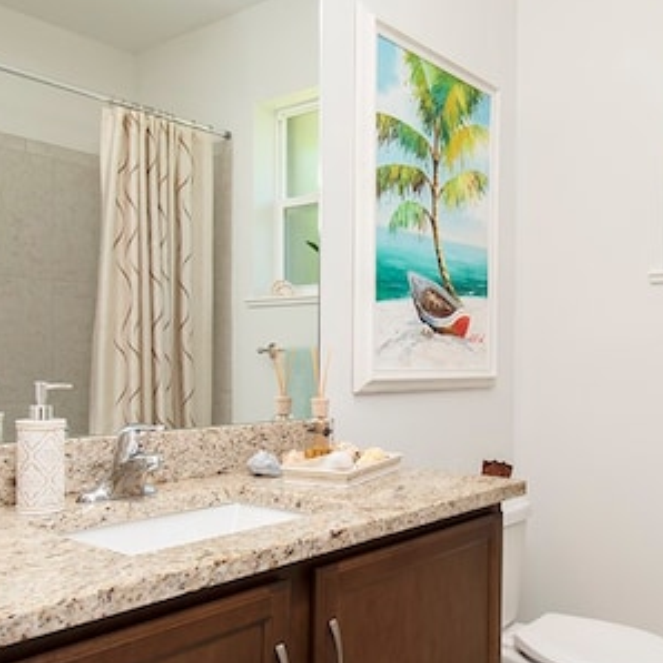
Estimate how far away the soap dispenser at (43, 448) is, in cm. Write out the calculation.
Endpoints: (44, 381), (38, 516)
Actual span ~ 22.4 cm
Apparent span = sqrt((44 - 38)**2 + (516 - 381)**2) = 135 px
Focal length ~ 750 px
Distance = focal length * actual span / apparent span = 750 * 22.4 / 135 = 124.4 cm
